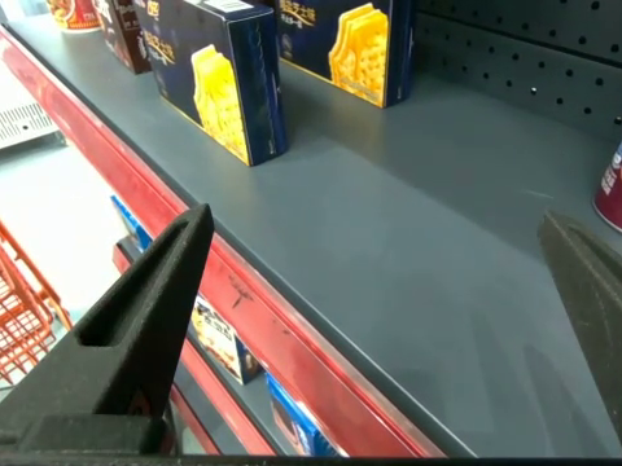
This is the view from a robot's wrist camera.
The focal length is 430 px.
Relative to the camera, the spot at pixel (439, 233) sits at a depth of 27.8 cm.
Seen from the camera, the grey metal shelf seen at (364, 220) lies at a depth of 29.3 cm.
From where the picture was taken, the spot at pixel (389, 303) is about 24.4 cm away.
Of the spot at pixel (232, 359) and the spot at pixel (245, 135), the camera is farther from the spot at pixel (232, 359).
